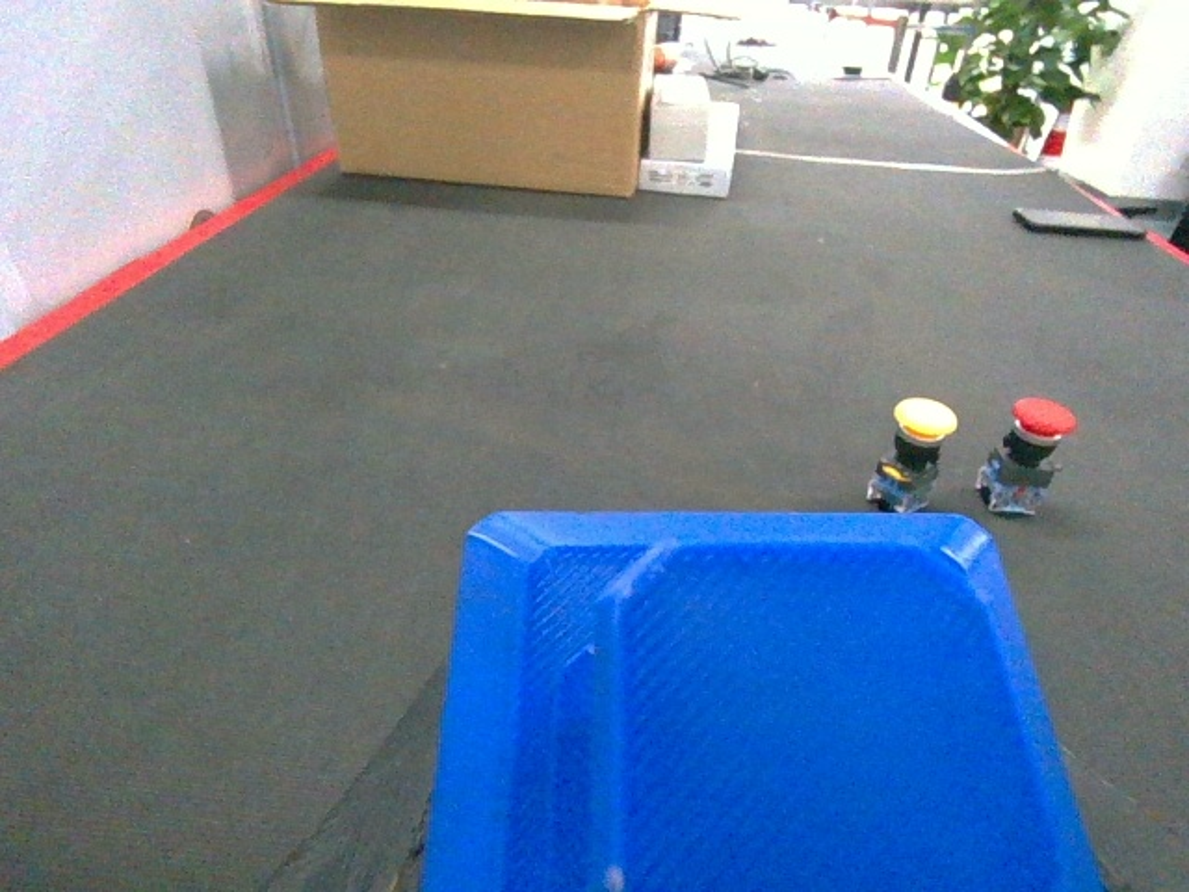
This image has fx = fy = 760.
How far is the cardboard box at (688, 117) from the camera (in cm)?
111.4
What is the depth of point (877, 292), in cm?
88.9
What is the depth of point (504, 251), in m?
0.93
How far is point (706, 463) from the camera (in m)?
0.58
